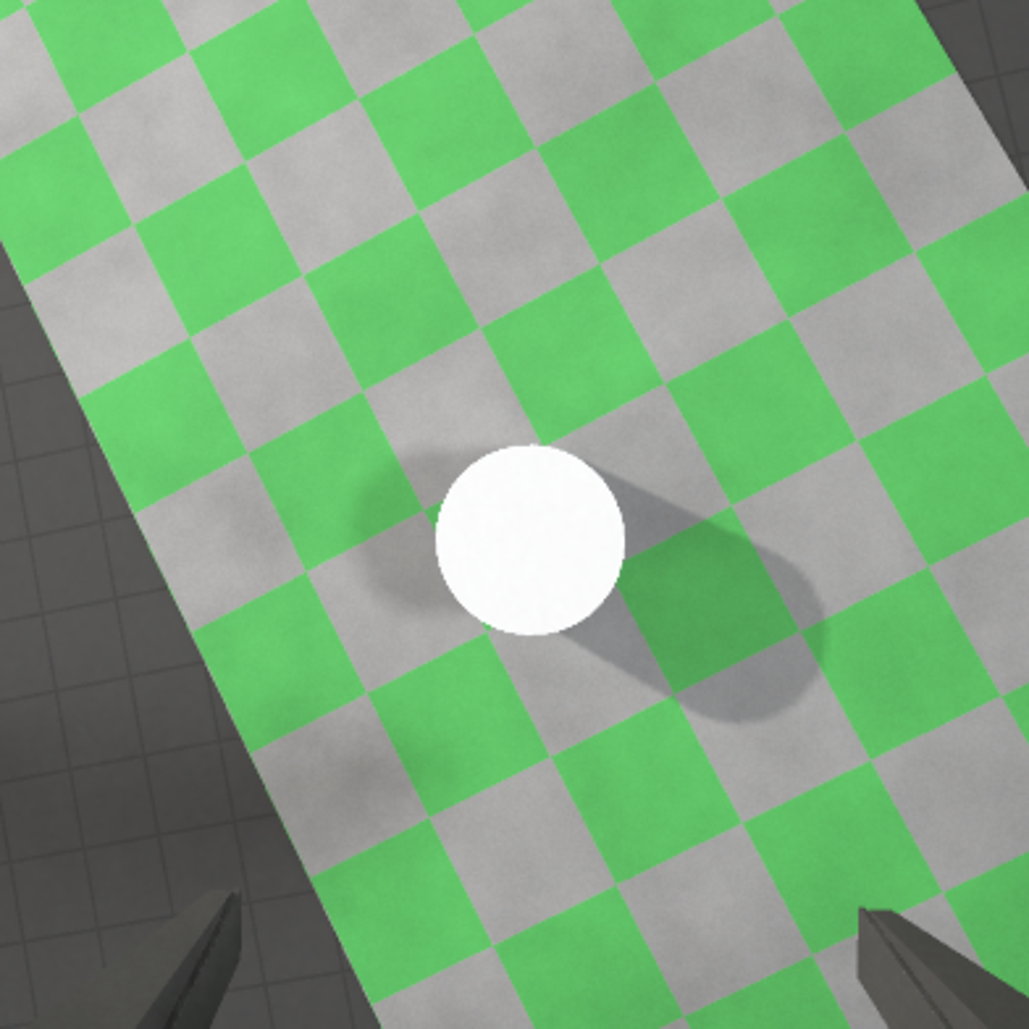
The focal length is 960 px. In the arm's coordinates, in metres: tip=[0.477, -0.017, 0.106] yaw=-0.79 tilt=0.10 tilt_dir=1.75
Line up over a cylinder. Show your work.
Cylinder: pixel (531, 539)
Spot straight below the gripper: (556, 729)
Error right in the image: about -0.007 m
Error up in the image: about 0.052 m
Image right, in the arm's axes = (cos(yaw), sin(yaw)) = (cos(-0.79), sin(-0.79)) = (0.704, -0.710)
Image up, in the arm's axes = (-sin(yaw), cos(yaw)) = (0.710, 0.704)
Move = error right * image right + error up * image up = -0.007 * (0.704, -0.710) + 0.052 * (0.710, 0.704) = (0.032, 0.042) m
New position = tip + move = (0.477, -0.017) + (0.032, 0.042) = (0.509, 0.025) m
Distance to move = sqrt(0.032^2 + 0.042^2) = 0.053 m
Lined up before moving (within 0.02 m)? 0.053 >= 0.02, so no
